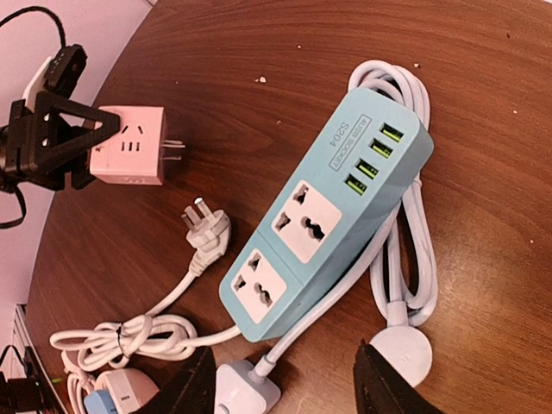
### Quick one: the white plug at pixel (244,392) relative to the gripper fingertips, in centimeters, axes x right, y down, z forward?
(-2.5, 6.9, 7.2)

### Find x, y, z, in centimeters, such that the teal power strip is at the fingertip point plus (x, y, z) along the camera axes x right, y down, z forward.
(4.8, -8.5, 5.6)

